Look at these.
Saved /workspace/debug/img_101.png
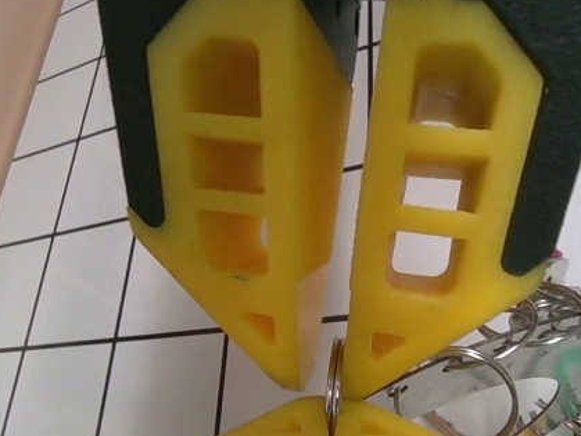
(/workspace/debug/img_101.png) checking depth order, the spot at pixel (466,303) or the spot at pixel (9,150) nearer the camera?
the spot at pixel (466,303)
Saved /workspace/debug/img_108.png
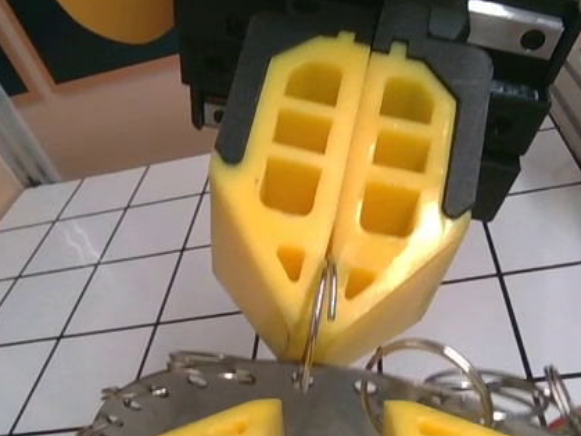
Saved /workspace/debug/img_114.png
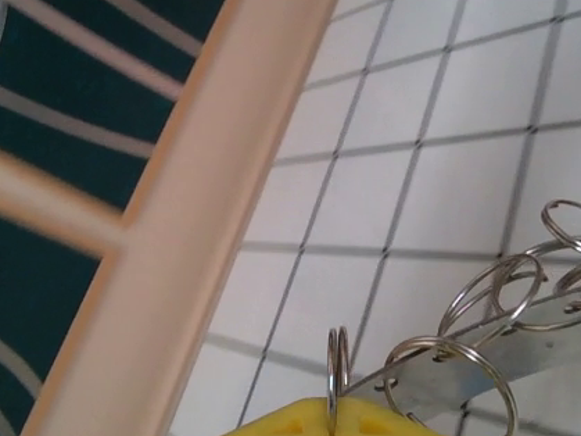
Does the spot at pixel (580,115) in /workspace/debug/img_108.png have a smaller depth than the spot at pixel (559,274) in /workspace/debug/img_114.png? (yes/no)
no
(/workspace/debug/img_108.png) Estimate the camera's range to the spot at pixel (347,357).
approximately 10.4cm
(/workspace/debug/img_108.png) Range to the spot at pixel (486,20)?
approximately 13.4cm
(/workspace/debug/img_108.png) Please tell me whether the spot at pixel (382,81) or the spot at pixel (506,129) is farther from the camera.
the spot at pixel (506,129)
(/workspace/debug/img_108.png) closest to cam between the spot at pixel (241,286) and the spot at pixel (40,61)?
the spot at pixel (241,286)
